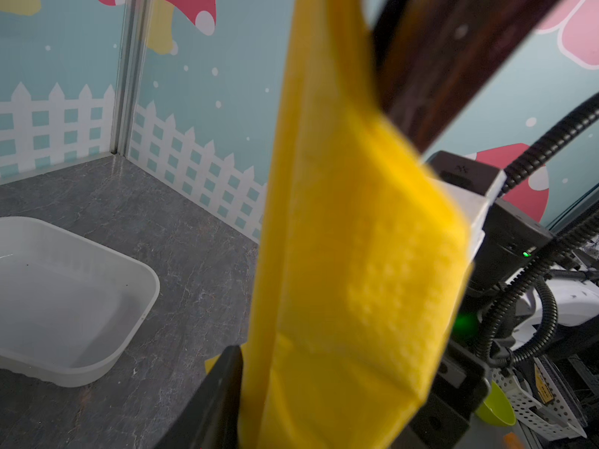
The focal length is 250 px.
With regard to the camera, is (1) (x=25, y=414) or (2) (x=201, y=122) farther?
(2) (x=201, y=122)

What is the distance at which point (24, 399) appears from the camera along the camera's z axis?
280 millimetres

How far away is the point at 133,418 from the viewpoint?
315 millimetres

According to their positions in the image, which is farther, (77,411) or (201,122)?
(201,122)

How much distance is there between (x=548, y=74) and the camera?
448 mm

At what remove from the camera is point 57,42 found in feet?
1.439

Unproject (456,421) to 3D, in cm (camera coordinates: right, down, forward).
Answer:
(7.5, 8.9, 12.6)

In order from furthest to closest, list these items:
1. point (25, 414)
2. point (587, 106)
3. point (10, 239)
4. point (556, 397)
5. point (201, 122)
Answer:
point (556, 397), point (201, 122), point (10, 239), point (25, 414), point (587, 106)

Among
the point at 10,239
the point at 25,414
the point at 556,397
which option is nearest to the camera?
the point at 25,414

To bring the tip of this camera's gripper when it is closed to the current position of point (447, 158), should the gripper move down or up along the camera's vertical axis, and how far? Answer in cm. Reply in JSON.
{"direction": "up", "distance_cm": 7.6}

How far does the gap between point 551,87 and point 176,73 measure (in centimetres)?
76.1

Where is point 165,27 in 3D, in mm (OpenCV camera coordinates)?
(-303, -415, 544)

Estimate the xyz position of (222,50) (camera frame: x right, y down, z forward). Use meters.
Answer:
(-0.172, -0.360, 0.538)

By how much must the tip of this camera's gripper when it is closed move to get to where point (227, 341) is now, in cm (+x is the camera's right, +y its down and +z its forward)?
(-12.5, 14.5, 34.9)

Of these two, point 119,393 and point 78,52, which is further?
point 78,52

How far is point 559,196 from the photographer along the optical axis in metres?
0.528

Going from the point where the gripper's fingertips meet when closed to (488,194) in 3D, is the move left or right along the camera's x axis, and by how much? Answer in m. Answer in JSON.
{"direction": "right", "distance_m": 0.077}

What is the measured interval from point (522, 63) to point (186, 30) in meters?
0.664

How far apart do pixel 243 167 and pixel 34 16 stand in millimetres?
432

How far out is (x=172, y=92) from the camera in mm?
602

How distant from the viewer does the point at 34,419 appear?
274mm

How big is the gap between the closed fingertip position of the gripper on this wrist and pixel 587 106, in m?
0.182

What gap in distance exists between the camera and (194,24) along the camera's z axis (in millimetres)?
528

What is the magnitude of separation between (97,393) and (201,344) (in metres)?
0.141

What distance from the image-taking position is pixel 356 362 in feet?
0.143

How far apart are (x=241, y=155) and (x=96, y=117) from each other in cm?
36.0

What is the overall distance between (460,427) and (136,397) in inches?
14.90
